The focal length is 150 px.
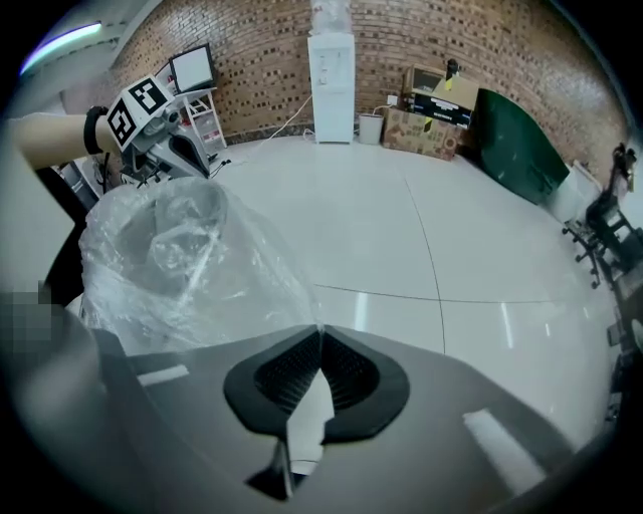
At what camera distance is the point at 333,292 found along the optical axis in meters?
0.37

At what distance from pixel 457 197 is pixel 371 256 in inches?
25.89

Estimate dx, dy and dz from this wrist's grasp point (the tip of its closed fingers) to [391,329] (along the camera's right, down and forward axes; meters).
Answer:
(0.162, 0.125, 0.194)

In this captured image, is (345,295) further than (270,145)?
No

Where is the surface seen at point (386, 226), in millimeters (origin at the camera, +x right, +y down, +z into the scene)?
(220, -85, 494)

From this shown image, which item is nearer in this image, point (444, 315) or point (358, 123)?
point (444, 315)

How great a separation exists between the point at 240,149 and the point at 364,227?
1611mm

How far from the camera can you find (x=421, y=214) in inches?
20.68

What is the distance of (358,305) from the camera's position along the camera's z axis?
34.3 centimetres

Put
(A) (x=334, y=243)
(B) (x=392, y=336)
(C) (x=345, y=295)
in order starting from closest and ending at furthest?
(B) (x=392, y=336)
(C) (x=345, y=295)
(A) (x=334, y=243)

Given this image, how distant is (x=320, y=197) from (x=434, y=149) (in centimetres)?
111.3

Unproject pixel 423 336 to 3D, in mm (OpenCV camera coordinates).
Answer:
(232, 198, 281)

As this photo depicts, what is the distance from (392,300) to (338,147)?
1.16 m

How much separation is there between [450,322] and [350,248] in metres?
0.34

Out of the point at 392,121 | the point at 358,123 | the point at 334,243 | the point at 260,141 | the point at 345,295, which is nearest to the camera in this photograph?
the point at 345,295

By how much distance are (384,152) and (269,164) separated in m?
0.82

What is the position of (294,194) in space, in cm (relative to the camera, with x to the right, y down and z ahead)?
(-12.1, -25.2, 64.2)

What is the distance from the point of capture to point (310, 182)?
69.8 cm

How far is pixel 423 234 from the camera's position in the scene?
0.46 metres

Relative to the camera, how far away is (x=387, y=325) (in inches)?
12.10

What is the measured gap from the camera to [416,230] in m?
0.48

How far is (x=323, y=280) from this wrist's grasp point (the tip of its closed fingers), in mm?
283

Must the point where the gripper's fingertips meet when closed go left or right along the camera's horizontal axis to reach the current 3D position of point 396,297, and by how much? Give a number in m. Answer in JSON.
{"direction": "right", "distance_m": 0.191}

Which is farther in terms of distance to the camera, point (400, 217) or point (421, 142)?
point (421, 142)

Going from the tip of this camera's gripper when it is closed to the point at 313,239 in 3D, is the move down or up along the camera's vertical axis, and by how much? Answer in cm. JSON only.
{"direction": "up", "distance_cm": 9.0}

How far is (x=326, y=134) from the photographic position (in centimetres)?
103.5

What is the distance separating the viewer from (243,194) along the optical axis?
68.6 centimetres
